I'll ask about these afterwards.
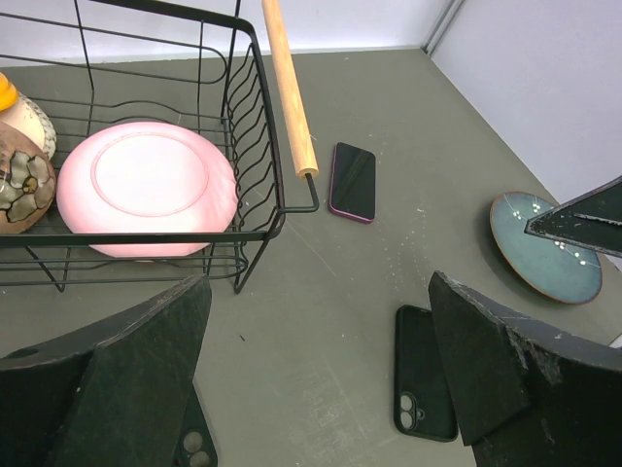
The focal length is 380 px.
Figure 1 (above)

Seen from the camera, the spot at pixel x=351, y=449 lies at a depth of 39 cm.
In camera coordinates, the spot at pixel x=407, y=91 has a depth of 78 cm.
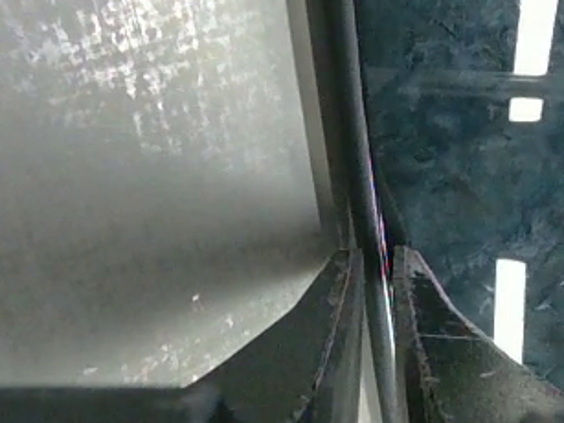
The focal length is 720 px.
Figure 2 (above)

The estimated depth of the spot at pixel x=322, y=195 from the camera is 14 cm.
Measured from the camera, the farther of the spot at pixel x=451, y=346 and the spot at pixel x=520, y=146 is the spot at pixel x=520, y=146.
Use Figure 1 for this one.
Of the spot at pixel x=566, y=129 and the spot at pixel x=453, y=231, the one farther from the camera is the spot at pixel x=566, y=129.
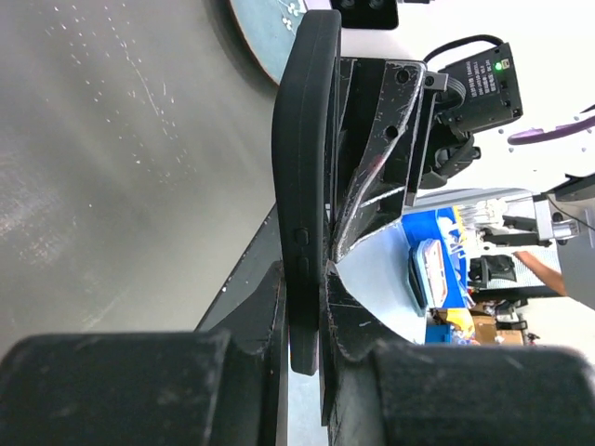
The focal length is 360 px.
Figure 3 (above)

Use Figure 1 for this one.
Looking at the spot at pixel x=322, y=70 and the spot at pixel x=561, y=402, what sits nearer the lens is the spot at pixel x=561, y=402.
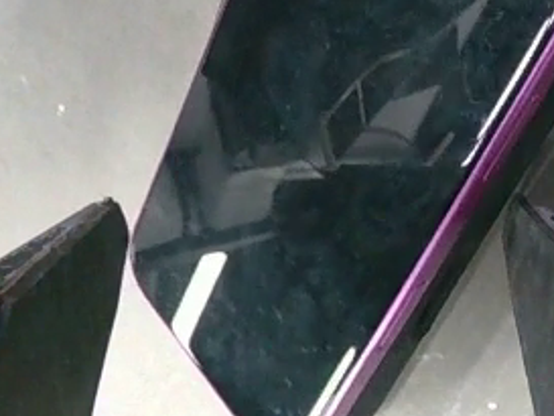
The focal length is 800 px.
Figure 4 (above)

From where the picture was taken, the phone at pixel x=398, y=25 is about 14 cm away.
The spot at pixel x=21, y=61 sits 26 cm from the camera.
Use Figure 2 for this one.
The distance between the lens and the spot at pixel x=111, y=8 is 11 cm.
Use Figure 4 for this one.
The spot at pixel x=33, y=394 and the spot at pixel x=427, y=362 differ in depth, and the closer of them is the spot at pixel x=33, y=394.
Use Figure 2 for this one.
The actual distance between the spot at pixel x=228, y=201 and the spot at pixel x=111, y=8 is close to 4 cm.
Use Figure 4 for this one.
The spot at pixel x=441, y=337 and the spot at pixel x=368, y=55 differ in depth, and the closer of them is the spot at pixel x=368, y=55.
